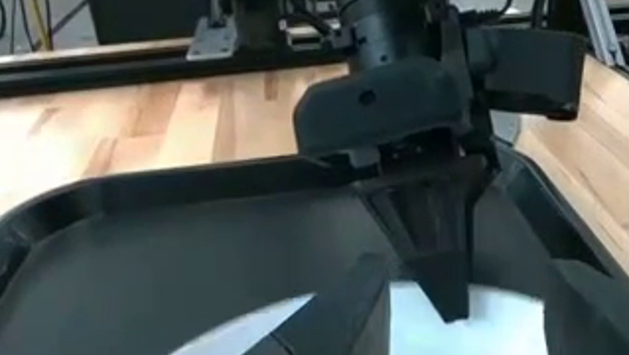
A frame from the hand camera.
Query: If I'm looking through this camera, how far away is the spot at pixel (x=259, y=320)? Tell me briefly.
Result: From where the picture was taken, the spot at pixel (x=259, y=320) is about 12.3 in away.
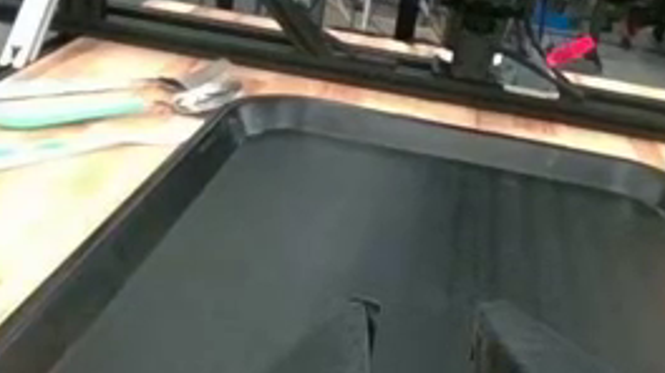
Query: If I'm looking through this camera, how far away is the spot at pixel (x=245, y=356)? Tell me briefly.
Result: From where the picture was taken, the spot at pixel (x=245, y=356) is about 14.9 in away.
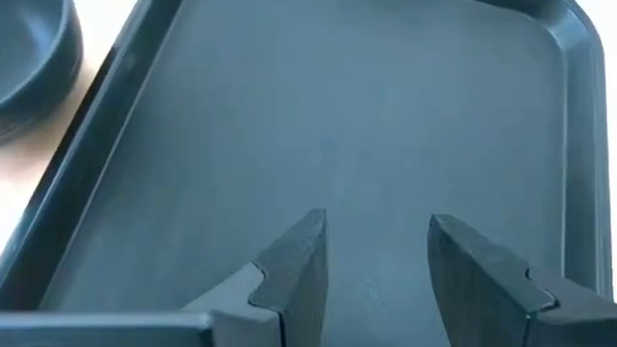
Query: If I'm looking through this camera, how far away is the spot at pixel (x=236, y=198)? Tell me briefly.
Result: From where the picture was taken, the spot at pixel (x=236, y=198) is about 12.3 in away.
